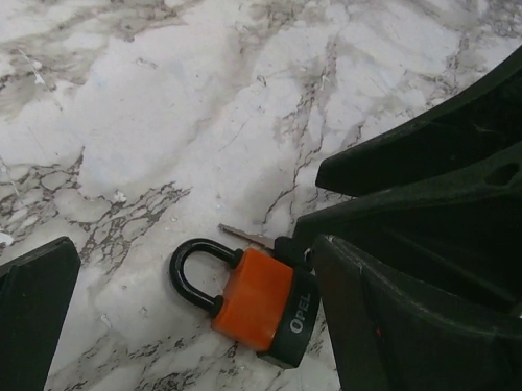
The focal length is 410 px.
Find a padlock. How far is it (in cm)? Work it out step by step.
Pixel: (265, 309)
Edge pixels: (169, 271), (313, 325)
Span in the image = √((313 − 169)² + (325 − 271)²) = 154 px
Real span ≈ 7.0 cm
Distance = focal length × real span / span in the image = 410 × 7.0 / 154 = 18.6 cm
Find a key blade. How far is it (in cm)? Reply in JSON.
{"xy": [260, 240], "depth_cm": 22.1}
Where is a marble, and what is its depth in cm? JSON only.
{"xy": [123, 95], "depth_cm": 22.6}
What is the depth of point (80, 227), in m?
0.19
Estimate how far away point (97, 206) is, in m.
0.20
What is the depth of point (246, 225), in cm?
22.4
